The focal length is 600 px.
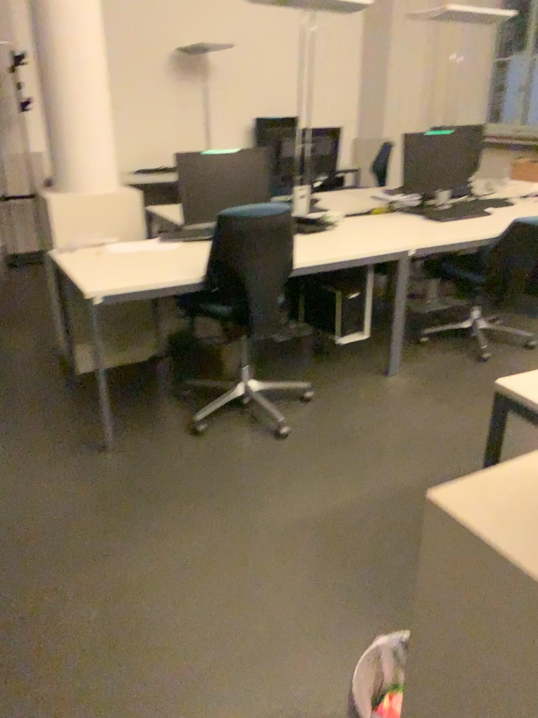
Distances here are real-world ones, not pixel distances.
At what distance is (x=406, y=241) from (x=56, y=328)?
1.94 meters

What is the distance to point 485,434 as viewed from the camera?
8.85 ft

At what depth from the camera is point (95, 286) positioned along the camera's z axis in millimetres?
2479

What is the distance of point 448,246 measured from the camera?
3.18 meters

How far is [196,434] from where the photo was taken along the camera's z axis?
9.00 ft

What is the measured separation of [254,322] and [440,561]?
6.37ft

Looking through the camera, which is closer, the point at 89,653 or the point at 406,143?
the point at 89,653

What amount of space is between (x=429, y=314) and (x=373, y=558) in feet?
7.93

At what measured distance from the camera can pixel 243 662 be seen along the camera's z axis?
1618 mm

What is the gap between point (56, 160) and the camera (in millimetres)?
3092

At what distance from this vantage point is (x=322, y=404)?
302cm

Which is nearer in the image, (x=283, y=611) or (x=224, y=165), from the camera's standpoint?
(x=283, y=611)

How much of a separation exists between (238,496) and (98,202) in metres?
1.75

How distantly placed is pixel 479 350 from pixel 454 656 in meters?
3.07

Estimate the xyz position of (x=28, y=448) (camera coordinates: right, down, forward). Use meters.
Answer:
(-1.06, 0.43, 2.64)

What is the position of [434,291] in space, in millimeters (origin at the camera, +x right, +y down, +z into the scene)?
(1203, -429, 4316)

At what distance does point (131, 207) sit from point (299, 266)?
104cm

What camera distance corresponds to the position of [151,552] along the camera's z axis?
6.65ft

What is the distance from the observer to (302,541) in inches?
81.6

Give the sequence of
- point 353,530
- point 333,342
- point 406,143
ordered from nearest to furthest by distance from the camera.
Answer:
point 353,530, point 333,342, point 406,143

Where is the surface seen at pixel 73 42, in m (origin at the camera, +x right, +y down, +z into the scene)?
(-0.94, -1.49, 2.88)

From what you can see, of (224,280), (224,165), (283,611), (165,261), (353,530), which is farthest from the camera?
(224,165)
